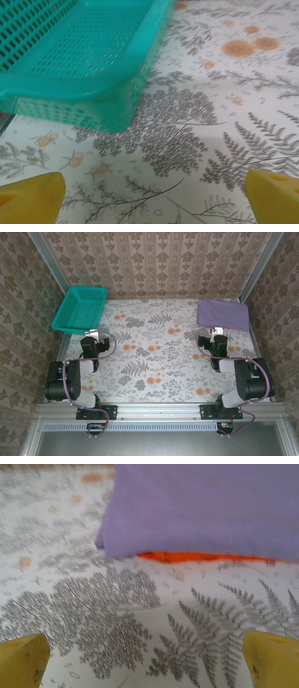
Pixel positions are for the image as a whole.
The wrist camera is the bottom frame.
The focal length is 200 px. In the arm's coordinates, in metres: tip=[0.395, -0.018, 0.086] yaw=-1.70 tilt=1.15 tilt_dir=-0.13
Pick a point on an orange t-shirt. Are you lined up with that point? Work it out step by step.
Orange t-shirt: at (202, 556)
Spot straight below the gripper: (147, 676)
Gap right in the picture ≈ 0.063 m
Gap up in the picture ≈ 0.112 m
Picture right, in the arm's axes = (cos(yaw), sin(yaw)) = (cos(-1.70), sin(-1.70)) = (-0.129, -0.992)
Picture up, in the arm's axes = (-sin(yaw), cos(yaw)) = (0.992, -0.129)
Move = gap right × picture right + gap up × picture up = 0.063 × (-0.129, -0.992) + 0.112 × (0.992, -0.129) = (0.103, -0.077) m
Goal = tip + move = (0.395, -0.018) + (0.103, -0.077) = (0.498, -0.095) m
Length of the move = √(0.103² + (-0.077)²) = 0.129 m
Lined up (within 0.02 m)? 0.129 ≥ 0.02, so no
